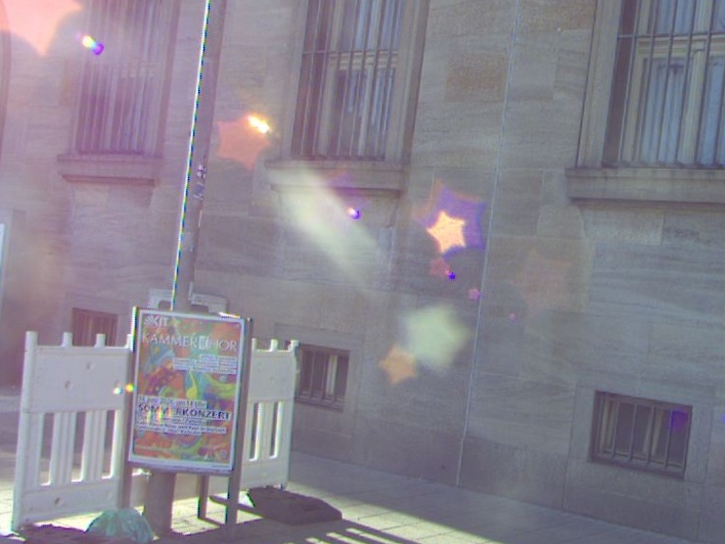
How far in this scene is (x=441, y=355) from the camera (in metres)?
8.57

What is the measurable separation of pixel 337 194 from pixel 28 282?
4823 mm

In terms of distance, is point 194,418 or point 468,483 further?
point 468,483

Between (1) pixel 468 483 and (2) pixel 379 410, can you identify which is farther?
(2) pixel 379 410

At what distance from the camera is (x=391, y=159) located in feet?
29.9

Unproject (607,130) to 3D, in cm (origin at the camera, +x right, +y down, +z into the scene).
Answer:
(190, -106, 769)

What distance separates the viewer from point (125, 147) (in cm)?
1215

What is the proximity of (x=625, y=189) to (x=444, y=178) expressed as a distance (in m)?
1.82

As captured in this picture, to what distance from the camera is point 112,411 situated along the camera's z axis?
6.03 metres

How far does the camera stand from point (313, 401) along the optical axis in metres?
9.58

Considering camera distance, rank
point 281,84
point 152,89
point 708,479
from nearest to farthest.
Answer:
point 708,479 → point 281,84 → point 152,89

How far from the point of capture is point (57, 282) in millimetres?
12280

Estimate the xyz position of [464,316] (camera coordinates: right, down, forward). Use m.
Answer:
(0.86, 0.36, 8.44)

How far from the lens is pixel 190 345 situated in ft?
19.8

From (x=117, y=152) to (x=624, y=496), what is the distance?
6.90 meters

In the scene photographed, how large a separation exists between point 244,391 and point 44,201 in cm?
736

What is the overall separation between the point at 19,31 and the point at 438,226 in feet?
22.7

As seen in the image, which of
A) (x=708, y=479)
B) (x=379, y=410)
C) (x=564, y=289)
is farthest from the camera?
(x=379, y=410)

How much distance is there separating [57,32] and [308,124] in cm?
439

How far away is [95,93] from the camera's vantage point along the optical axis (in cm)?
1225

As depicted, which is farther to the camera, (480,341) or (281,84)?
(281,84)

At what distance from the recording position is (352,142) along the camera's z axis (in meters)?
9.99

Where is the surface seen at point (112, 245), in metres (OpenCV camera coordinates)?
(-2.62, -0.25, 11.67)
